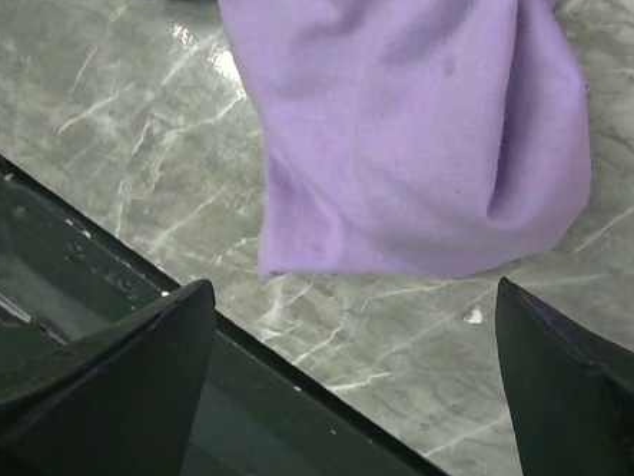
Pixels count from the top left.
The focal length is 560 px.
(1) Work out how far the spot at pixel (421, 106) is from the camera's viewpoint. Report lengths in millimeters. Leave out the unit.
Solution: 162
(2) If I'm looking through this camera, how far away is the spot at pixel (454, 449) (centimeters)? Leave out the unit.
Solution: 25.2
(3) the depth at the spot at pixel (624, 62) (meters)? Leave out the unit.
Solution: 0.189
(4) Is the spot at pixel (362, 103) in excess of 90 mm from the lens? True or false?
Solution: True
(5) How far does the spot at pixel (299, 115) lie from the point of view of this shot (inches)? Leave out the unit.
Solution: 8.2
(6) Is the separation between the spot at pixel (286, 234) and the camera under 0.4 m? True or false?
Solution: True
